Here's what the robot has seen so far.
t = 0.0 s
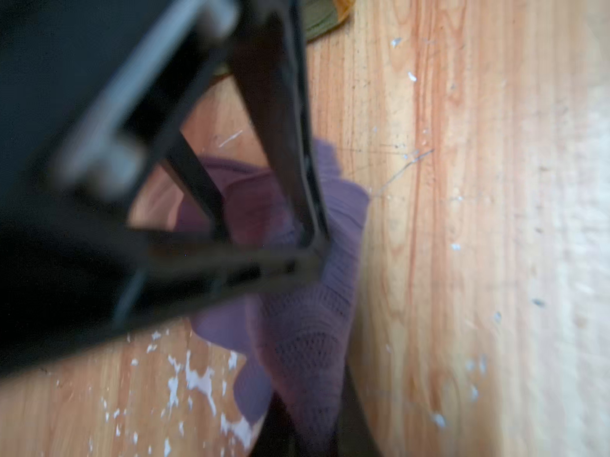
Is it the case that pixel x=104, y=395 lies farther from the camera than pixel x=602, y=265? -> Yes
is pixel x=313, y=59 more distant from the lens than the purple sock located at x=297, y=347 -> Yes
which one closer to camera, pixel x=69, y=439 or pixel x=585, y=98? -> Pixel x=585, y=98
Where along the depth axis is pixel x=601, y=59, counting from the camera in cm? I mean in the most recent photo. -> 8.1 centimetres
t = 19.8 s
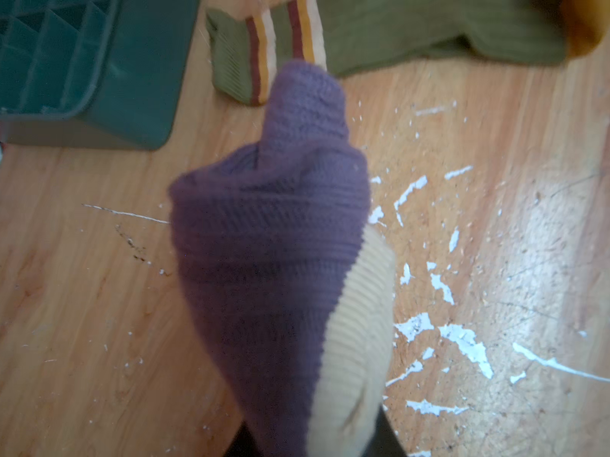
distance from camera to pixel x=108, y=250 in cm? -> 28.2 centimetres
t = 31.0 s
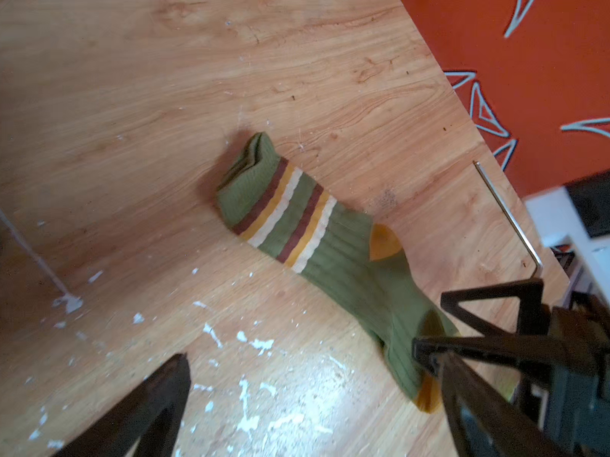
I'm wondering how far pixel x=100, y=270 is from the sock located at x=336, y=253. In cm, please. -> 19.6 centimetres
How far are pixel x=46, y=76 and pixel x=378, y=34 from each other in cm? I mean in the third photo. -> 39.3 centimetres
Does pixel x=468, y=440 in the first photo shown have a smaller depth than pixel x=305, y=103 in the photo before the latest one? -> No
